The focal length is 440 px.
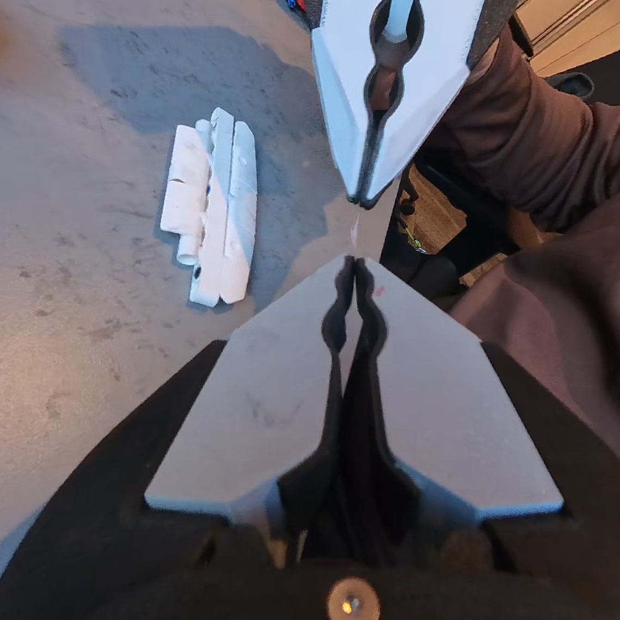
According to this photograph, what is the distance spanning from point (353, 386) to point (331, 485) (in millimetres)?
47

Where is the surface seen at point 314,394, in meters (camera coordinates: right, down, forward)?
(0.001, 0.016, 0.083)

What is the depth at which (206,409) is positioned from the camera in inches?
3.25

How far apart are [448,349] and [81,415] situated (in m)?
0.10

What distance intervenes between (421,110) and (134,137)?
0.364 ft

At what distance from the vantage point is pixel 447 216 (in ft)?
6.89

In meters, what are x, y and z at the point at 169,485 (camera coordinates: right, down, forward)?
(-0.021, 0.027, 0.070)

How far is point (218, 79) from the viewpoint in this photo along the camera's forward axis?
0.23m

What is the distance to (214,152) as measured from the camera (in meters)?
0.19

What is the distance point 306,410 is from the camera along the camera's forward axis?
0.08 m

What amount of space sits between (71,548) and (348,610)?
0.04 metres

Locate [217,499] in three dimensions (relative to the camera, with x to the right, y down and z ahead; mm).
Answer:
(-13, 28, 67)

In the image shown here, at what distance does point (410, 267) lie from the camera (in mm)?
431

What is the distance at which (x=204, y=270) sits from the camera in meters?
0.17

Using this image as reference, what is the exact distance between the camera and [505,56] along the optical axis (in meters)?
0.32

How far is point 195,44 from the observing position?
226 mm
